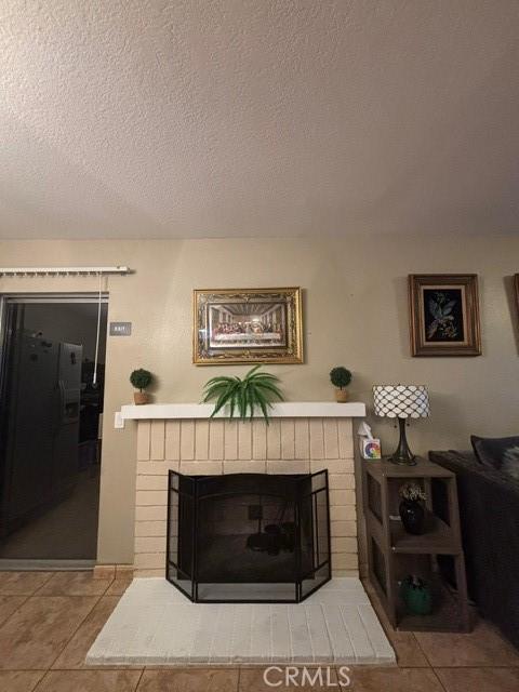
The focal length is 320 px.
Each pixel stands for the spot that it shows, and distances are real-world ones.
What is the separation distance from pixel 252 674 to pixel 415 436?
1.64 m

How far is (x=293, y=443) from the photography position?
2.25 metres

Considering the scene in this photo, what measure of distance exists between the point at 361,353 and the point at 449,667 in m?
1.69

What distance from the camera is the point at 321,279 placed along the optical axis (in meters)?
2.45

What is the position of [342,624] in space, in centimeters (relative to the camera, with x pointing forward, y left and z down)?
(171, -44, 148)

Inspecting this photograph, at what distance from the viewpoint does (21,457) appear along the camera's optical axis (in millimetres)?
2422

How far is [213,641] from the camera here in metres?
1.60

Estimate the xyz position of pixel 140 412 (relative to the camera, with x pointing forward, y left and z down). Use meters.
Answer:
(2.22, 0.82, 0.46)

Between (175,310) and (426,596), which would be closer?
(426,596)

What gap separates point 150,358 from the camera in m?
2.39

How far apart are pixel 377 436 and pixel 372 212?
154 cm

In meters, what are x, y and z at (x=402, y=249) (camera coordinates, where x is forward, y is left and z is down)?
(2.45, -1.09, -0.74)

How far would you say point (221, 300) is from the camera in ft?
7.89

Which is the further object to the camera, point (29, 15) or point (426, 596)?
point (426, 596)

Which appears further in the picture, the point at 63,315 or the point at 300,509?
the point at 63,315

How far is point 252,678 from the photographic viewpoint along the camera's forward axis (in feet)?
4.70

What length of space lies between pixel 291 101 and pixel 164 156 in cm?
66

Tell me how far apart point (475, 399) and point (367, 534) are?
1.22 metres

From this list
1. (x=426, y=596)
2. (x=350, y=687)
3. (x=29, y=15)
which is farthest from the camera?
(x=426, y=596)

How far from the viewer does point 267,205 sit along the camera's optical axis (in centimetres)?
205

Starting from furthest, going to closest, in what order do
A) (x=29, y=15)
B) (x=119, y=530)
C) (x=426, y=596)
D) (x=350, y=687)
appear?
(x=119, y=530)
(x=426, y=596)
(x=350, y=687)
(x=29, y=15)

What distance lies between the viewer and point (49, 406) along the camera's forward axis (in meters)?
2.46

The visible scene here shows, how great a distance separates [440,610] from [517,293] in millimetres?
2134
